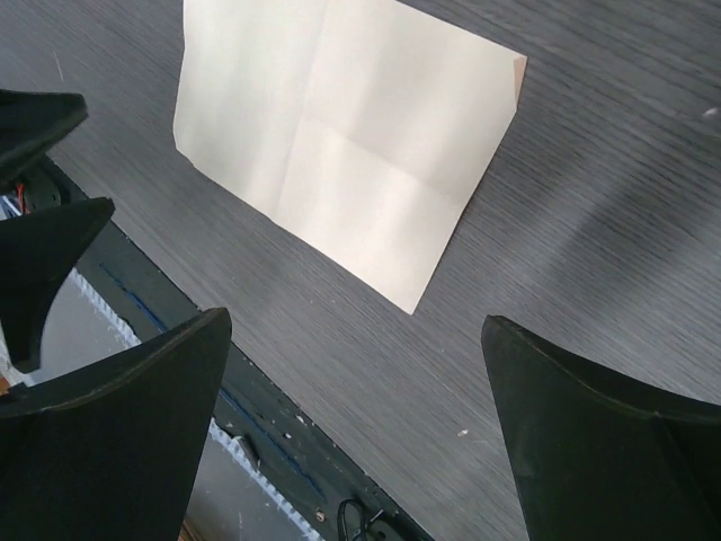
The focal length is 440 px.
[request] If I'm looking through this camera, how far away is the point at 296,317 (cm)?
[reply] about 30.5cm
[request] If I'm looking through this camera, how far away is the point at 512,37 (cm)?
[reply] about 17.7cm
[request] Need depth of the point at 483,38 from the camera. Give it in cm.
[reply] about 18.3cm
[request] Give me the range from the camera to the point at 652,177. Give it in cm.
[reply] about 16.6cm
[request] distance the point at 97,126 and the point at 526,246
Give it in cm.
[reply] about 35.5cm
